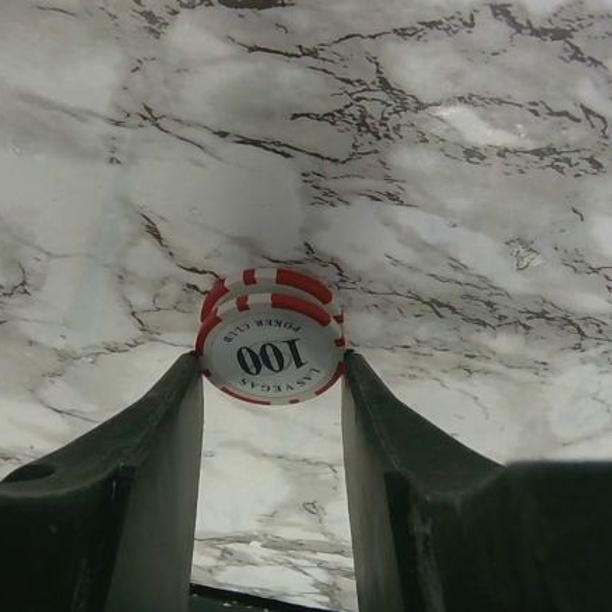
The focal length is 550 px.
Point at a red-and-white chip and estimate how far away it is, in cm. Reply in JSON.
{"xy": [271, 347], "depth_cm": 13.8}
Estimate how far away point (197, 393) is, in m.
0.120
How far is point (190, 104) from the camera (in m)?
0.112
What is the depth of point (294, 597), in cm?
31.9
